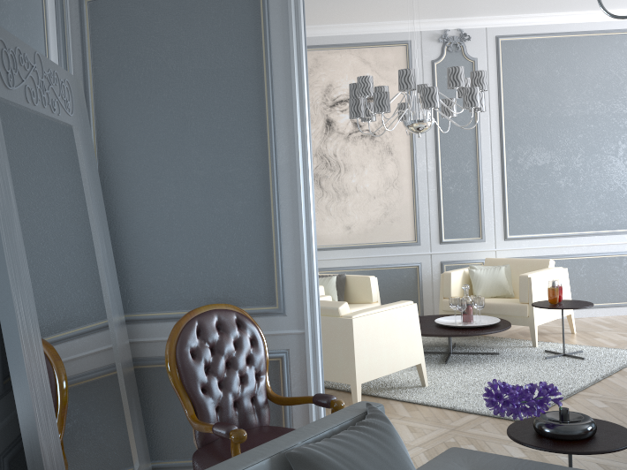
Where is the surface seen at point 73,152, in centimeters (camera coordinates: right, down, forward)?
(-91, -31, 293)

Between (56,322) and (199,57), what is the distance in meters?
1.50

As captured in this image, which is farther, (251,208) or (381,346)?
(381,346)

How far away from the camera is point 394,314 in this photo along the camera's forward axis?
4.80 meters

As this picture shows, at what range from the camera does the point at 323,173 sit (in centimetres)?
708

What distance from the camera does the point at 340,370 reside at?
4.55 metres

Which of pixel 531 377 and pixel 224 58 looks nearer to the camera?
pixel 224 58

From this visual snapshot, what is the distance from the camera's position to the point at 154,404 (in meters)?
3.42

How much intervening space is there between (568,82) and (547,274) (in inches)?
77.4

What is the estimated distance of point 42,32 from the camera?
2.83 m

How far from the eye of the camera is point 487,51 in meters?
7.14

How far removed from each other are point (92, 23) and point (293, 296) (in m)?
1.47

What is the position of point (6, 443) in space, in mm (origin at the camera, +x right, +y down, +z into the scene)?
(-880, 597, 2199)

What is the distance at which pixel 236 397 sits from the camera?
3144 millimetres

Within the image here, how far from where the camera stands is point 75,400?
237 cm

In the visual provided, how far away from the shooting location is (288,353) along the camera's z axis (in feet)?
11.4

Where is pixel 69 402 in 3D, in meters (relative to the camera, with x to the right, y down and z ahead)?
(-0.73, 0.50, 2.30)

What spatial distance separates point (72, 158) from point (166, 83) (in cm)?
65

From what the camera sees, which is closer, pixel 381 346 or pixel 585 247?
pixel 381 346

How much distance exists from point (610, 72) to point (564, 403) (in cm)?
381

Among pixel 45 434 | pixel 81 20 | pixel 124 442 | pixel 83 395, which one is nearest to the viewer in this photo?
pixel 45 434

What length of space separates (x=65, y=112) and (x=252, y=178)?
0.88 m

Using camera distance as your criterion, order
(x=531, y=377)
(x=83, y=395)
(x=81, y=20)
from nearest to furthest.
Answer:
(x=83, y=395)
(x=81, y=20)
(x=531, y=377)
